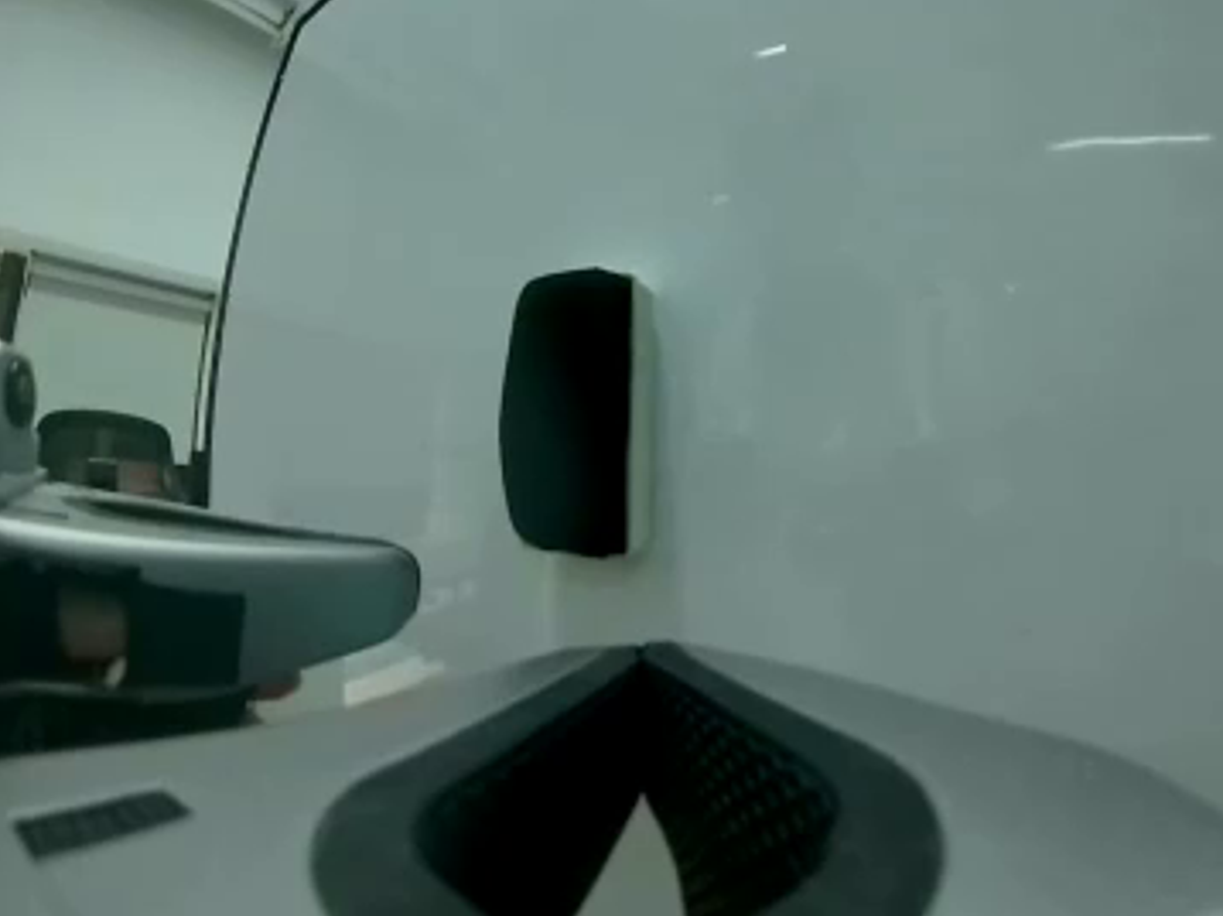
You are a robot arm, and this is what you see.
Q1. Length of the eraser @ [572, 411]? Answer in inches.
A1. 4.2 in

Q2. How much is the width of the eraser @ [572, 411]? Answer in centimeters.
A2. 5.8 cm

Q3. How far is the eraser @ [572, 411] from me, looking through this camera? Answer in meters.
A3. 0.190 m

